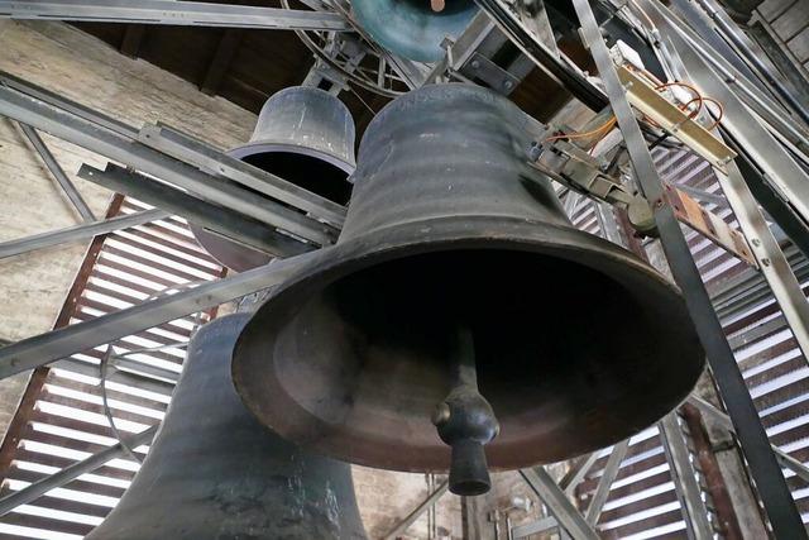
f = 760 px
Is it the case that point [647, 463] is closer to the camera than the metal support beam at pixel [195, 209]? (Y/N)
N
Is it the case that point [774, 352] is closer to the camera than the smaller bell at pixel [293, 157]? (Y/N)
N
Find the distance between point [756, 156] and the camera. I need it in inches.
Roughly 92.9 in
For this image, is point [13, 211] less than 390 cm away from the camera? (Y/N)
N
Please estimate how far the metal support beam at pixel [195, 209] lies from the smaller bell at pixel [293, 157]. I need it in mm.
Roughly 1057 mm
